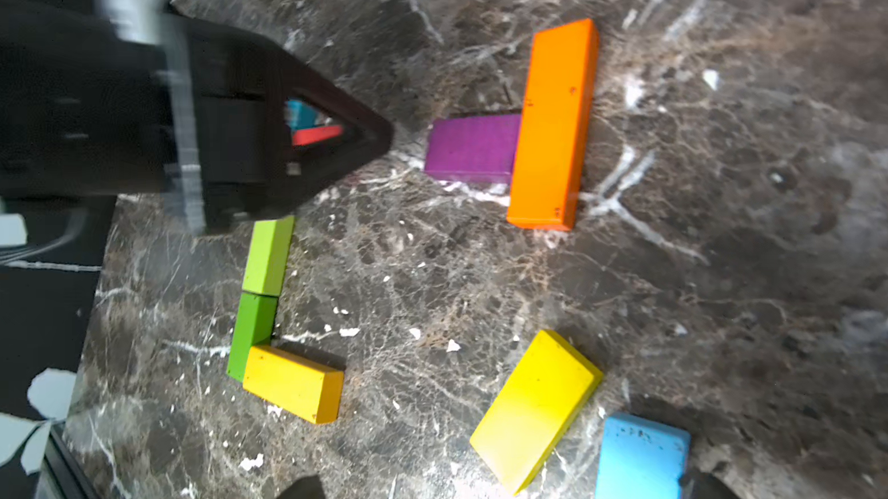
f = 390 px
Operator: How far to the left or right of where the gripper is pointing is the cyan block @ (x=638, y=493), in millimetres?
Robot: right by 49 millimetres
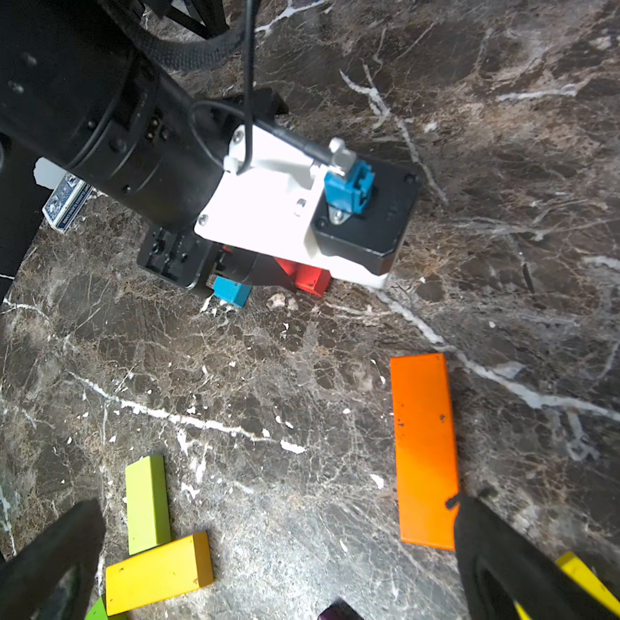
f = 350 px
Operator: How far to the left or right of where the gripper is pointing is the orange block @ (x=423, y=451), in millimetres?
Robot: right by 78 millimetres
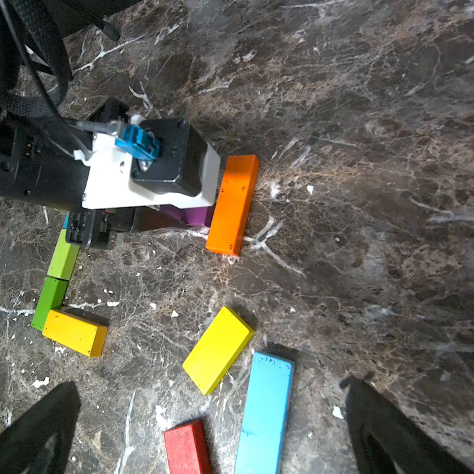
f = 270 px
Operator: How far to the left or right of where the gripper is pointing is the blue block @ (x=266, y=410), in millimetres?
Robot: right by 41 millimetres
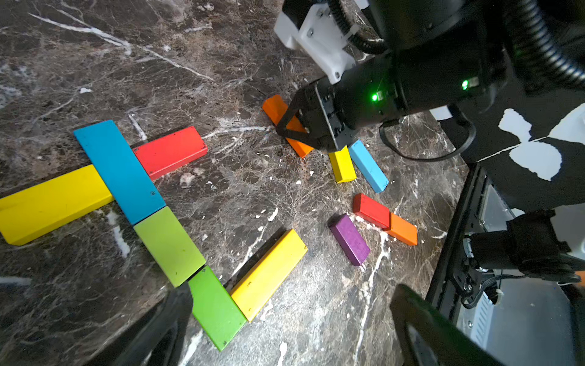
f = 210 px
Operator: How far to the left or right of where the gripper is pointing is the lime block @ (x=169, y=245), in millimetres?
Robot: left by 101 millimetres
